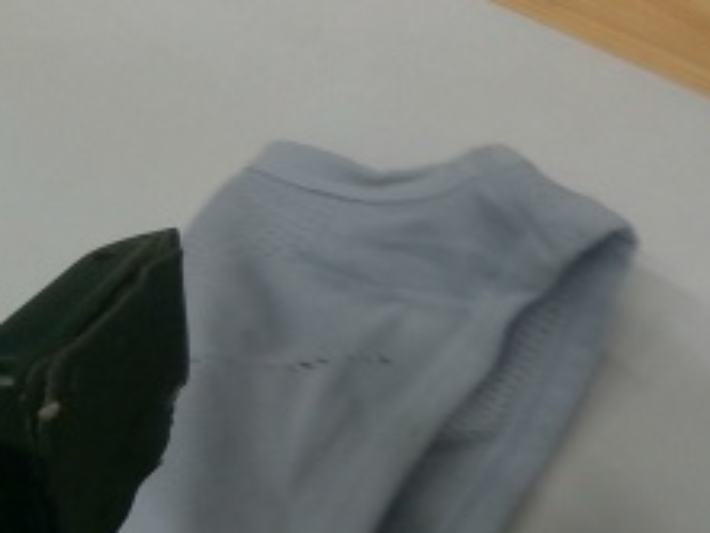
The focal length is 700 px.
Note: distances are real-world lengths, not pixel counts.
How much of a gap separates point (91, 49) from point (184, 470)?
217mm

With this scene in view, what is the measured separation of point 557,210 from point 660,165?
91 mm

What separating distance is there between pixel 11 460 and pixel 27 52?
1.016 ft

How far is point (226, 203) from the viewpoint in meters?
0.221

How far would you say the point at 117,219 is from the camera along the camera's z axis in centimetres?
26.4

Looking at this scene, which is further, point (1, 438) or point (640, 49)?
point (640, 49)

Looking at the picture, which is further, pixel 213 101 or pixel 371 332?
pixel 213 101

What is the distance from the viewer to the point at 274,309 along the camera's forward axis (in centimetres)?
20.9

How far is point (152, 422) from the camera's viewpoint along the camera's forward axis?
0.086 meters

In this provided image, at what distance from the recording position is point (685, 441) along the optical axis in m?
0.194

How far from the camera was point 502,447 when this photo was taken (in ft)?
0.645

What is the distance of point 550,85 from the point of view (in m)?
0.276

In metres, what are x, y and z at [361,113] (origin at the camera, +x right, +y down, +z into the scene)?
(0.003, -0.062, 0.279)

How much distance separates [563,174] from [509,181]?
0.238 ft

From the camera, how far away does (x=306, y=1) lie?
324mm

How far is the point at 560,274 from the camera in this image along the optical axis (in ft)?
0.642

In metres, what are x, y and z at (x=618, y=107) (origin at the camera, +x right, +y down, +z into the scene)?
(0.104, -0.063, 0.265)

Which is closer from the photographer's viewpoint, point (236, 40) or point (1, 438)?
point (1, 438)

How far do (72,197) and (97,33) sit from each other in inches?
3.93

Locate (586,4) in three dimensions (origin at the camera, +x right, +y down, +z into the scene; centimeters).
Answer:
(11.4, -12.9, 32.9)

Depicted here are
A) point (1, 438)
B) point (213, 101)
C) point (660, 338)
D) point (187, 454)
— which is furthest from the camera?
point (213, 101)

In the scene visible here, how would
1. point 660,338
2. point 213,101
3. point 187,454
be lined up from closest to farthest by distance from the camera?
point 187,454 → point 660,338 → point 213,101

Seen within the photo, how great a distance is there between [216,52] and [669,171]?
0.646 ft
